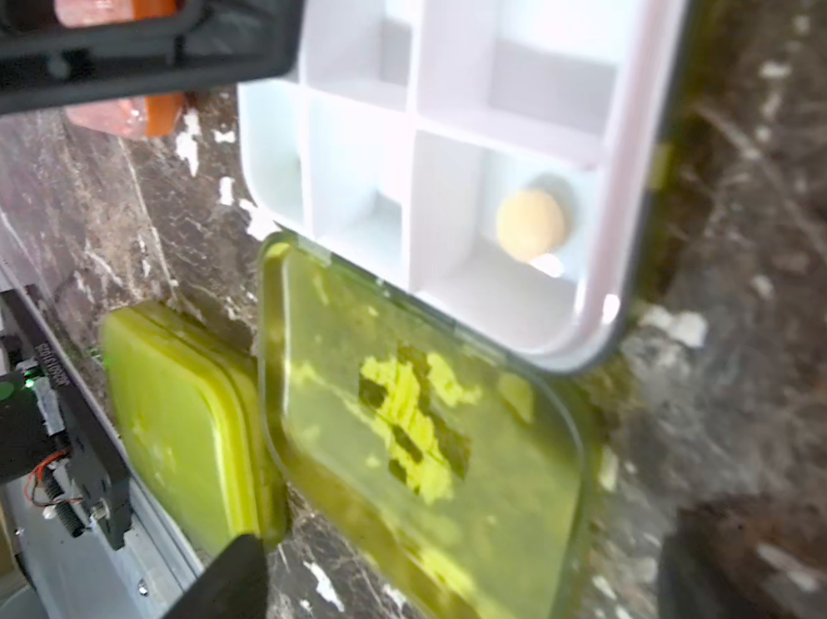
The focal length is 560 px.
The separation between the fingertips and the olive translucent lid at (439, 450) measures 3.7 centimeters.
